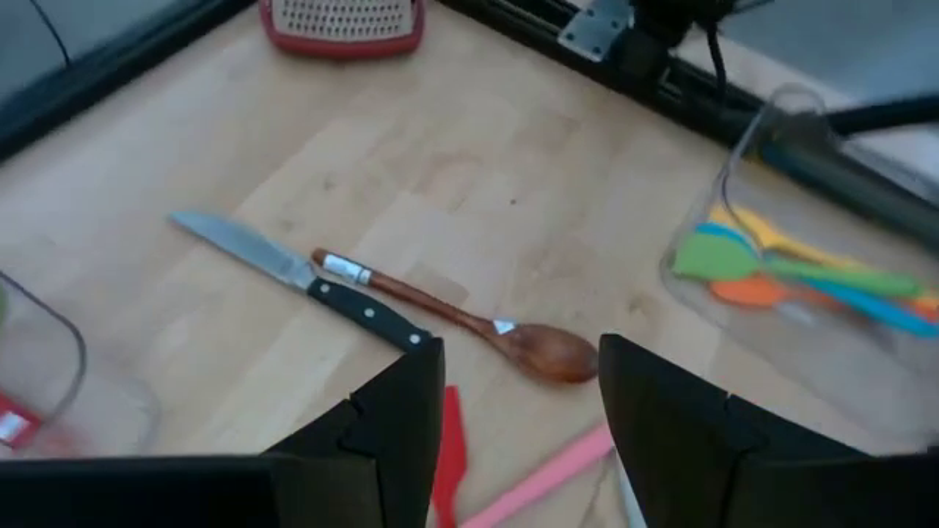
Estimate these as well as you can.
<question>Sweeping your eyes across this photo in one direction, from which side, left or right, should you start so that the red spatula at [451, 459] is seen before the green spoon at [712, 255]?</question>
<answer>Left</answer>
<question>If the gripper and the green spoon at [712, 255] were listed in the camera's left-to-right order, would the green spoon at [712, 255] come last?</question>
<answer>Yes</answer>
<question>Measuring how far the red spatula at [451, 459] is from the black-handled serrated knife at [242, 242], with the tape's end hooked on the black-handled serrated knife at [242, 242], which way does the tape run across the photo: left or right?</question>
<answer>Right</answer>
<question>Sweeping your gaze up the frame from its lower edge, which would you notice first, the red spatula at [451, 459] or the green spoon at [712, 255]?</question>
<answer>The red spatula</answer>
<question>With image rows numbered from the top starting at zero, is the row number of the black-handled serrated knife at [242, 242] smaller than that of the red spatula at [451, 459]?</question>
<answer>Yes</answer>
